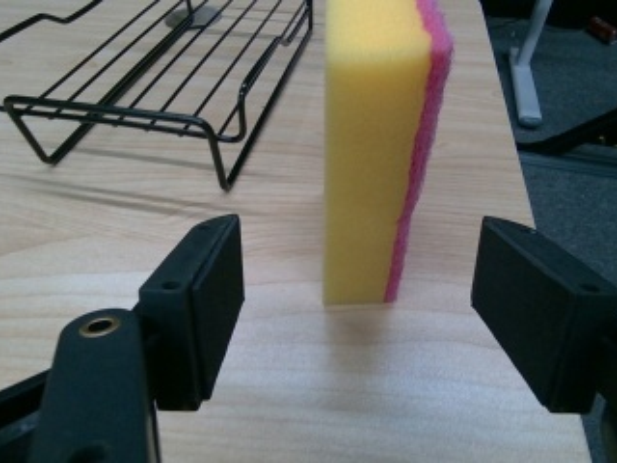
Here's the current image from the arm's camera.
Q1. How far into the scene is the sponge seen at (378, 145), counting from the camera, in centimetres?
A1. roughly 11.1 cm

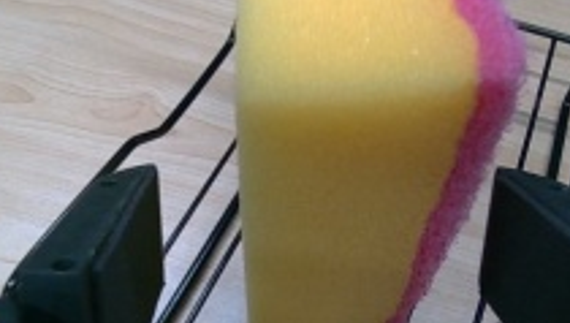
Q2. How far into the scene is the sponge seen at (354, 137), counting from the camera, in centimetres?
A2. roughly 6.6 cm

